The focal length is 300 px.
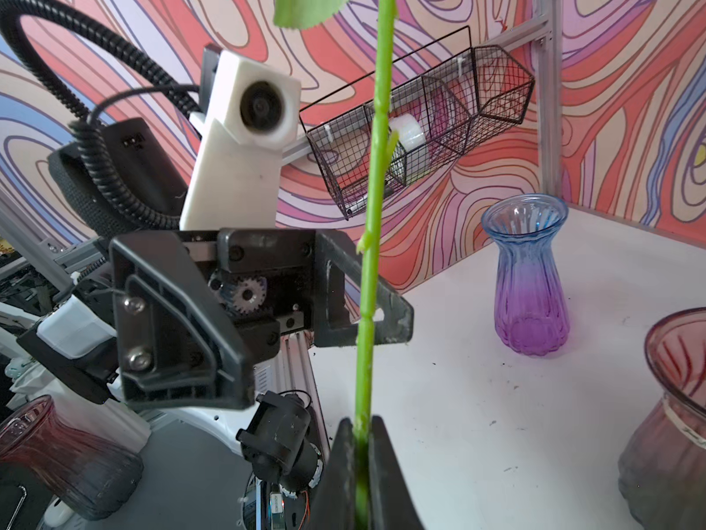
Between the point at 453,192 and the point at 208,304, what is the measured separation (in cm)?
70.0

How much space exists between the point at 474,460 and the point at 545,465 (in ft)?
0.27

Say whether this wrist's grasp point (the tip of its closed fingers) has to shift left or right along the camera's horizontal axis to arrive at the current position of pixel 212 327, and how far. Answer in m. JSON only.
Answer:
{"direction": "left", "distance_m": 0.042}

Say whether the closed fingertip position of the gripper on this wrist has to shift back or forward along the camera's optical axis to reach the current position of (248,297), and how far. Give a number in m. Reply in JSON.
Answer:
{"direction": "forward", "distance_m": 0.068}

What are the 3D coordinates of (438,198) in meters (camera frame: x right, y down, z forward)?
(0.204, -0.149, 0.705)

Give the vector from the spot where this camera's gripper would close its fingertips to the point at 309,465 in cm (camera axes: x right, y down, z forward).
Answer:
(-5.8, 19.8, 29.8)

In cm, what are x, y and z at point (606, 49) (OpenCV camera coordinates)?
(47.2, -37.5, 54.2)

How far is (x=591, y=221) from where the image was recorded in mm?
652

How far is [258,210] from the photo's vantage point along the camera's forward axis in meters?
0.16

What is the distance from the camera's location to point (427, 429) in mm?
442

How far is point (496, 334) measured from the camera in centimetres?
52.1

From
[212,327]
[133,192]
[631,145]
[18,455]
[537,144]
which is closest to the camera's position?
[212,327]

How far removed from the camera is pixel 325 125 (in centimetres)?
54.0

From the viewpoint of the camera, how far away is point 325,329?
17.7 cm

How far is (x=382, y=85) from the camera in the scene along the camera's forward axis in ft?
0.26

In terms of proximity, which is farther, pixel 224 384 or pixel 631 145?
pixel 631 145

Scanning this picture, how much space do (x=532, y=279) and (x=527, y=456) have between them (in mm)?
212

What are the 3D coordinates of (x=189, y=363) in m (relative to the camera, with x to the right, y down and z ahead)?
(-0.067, 0.038, 0.123)

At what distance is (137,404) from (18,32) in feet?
0.50

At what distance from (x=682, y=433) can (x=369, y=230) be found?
298 millimetres

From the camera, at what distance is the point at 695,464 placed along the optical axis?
21.3 cm

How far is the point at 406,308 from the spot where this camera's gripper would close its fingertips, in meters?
0.05

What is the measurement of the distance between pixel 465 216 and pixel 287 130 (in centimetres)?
67.7

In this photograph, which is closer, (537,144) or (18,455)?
(18,455)

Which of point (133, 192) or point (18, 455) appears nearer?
point (133, 192)

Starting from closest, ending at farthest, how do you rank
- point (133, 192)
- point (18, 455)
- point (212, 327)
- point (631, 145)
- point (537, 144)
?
point (212, 327)
point (133, 192)
point (18, 455)
point (631, 145)
point (537, 144)

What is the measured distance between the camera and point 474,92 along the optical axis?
602mm
